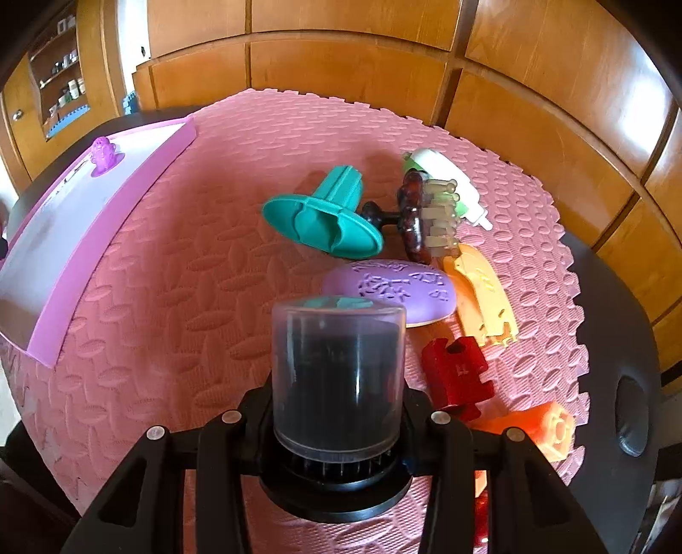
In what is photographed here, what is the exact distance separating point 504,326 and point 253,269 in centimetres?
15.9

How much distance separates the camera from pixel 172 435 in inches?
2.61

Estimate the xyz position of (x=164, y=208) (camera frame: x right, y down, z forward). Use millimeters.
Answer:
(-149, -77, 184)

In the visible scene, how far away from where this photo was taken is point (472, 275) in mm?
143

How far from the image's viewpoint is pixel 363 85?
0.333m

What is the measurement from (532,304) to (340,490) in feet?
0.661

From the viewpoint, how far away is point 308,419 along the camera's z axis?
69 millimetres

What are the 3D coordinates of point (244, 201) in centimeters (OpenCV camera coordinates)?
(-7.4, -7.7, 19.4)

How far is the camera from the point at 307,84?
0.362 m

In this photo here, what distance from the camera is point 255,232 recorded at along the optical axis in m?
0.177

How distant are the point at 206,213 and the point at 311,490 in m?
0.199

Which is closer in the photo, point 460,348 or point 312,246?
point 460,348

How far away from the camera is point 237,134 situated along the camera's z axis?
260 mm

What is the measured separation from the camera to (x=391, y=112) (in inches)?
13.69

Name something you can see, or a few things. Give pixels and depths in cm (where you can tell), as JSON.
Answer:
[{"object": "clear cap", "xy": [339, 375]}, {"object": "pink foam mat", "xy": [179, 273], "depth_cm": 15.3}]

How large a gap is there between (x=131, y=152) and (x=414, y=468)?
0.421 metres

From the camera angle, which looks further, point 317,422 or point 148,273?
point 148,273

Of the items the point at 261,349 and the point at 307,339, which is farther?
the point at 261,349
